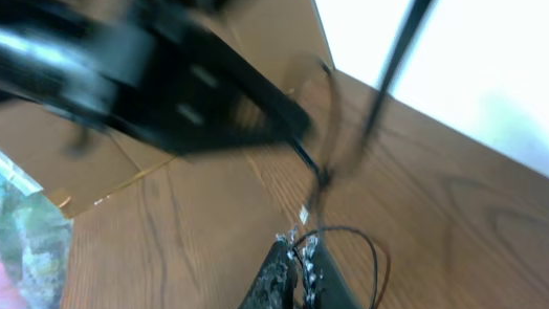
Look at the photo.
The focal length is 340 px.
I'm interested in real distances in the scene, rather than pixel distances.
point x=202, y=137 ↔ point x=426, y=136 distance: 55.9 centimeters
point x=119, y=78 camera depth: 15.9 centimeters
point x=377, y=158 distance from viewpoint: 63.4 centimeters
